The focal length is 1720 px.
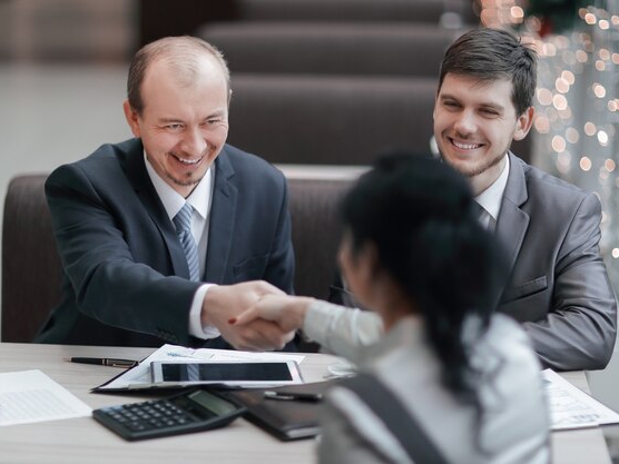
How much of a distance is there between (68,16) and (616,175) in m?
12.9

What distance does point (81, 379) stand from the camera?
10.7ft

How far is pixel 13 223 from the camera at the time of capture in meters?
4.59

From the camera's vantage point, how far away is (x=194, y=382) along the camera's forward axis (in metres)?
3.19

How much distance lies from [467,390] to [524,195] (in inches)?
70.6

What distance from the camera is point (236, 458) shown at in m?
2.75

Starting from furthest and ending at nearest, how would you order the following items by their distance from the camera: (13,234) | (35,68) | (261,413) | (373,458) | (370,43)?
(35,68) → (370,43) → (13,234) → (261,413) → (373,458)

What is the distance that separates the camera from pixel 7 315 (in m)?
4.69

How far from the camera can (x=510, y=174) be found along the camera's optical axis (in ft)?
12.3

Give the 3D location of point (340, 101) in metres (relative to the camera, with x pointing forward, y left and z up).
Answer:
(7.18, -0.13, 0.54)

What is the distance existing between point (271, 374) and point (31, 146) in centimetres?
779

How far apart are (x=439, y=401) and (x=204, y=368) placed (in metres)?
1.39

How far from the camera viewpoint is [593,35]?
8.17 m

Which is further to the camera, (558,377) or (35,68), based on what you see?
(35,68)

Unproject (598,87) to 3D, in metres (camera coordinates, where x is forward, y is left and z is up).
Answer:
(7.84, -1.32, 0.66)

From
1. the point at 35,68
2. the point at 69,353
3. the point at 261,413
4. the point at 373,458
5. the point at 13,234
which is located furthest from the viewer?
the point at 35,68

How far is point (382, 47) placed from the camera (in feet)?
29.4

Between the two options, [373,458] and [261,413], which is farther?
[261,413]

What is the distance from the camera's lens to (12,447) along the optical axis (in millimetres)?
2779

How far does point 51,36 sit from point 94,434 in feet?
48.6

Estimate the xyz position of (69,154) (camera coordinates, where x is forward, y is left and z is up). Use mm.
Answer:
(10575, 1473, 478)

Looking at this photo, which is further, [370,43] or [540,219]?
[370,43]

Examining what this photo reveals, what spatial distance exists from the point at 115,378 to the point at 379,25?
7110mm
